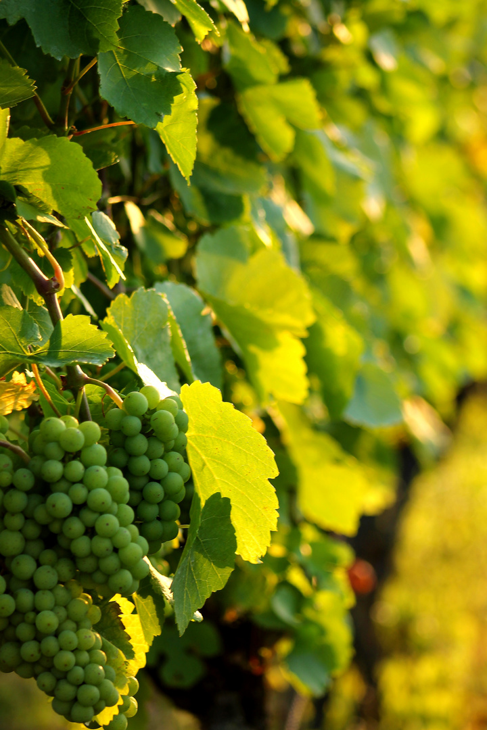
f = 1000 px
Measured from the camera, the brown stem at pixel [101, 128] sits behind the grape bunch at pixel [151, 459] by 0.092 m.
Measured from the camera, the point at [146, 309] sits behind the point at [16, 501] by 0.121 m.
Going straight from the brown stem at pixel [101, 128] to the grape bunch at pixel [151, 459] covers 0.232 m.
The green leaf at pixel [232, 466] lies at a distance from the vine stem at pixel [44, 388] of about 0.120 m.
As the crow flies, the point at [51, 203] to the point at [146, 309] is 0.094 m.
